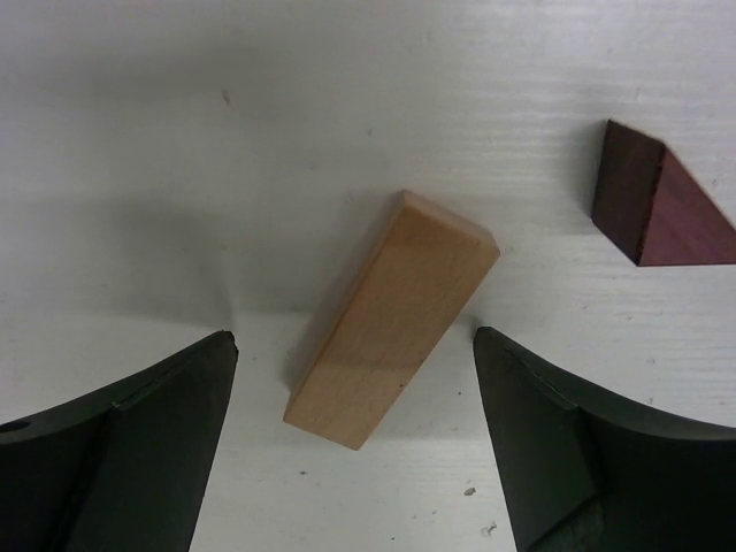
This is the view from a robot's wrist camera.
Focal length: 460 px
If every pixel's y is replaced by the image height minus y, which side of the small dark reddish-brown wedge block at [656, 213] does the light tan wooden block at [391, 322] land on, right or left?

left

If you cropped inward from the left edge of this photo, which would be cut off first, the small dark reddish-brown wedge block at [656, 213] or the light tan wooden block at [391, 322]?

the light tan wooden block

